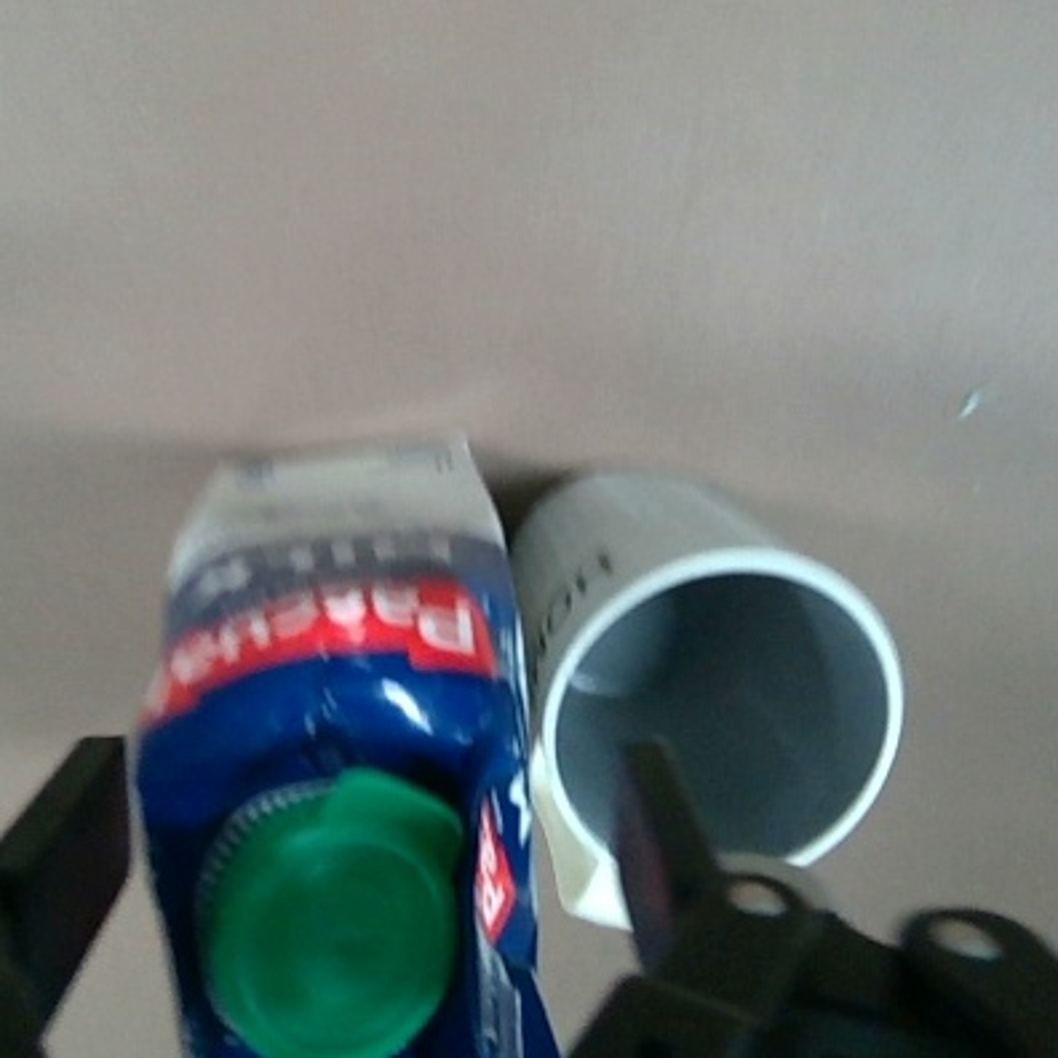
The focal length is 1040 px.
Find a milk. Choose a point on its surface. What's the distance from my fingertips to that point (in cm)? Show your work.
Where the fingertips would meet: pixel (370, 819), depth ≈ 16.4 cm
Milk: pixel (337, 714), depth ≈ 15.0 cm
Ahead = object depth - fingertip depth = 15.0 - 16.4 = -1.4 cm
Right of the fingertips ≈ -0.4 cm
Down from the fingertips ≈ -2.1 cm
Straight-line distance = √(ahead² + right² + down²) = √((-1.4)² + (-0.4)² + (-2.1)²) = 2.6 cm
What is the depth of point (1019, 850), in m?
0.353
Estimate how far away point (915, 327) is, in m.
0.315
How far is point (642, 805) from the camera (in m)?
0.136
